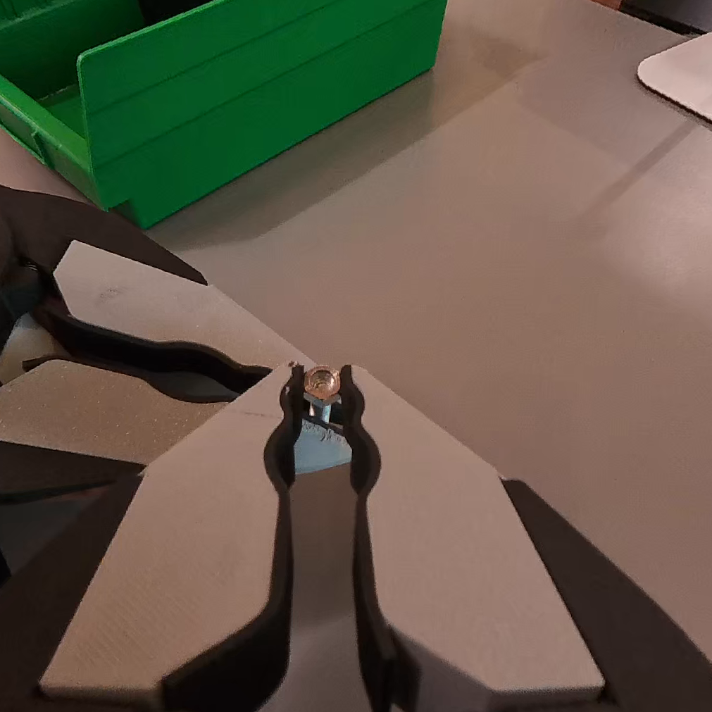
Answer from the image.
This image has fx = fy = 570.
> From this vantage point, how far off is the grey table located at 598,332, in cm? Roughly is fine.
30 cm.
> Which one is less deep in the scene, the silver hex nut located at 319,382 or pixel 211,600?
Pixel 211,600.
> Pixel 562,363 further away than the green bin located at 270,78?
No.
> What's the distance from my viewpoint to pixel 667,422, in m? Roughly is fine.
0.26 m.
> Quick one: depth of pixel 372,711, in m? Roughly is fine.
0.18 m.
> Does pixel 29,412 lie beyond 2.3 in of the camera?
Yes.
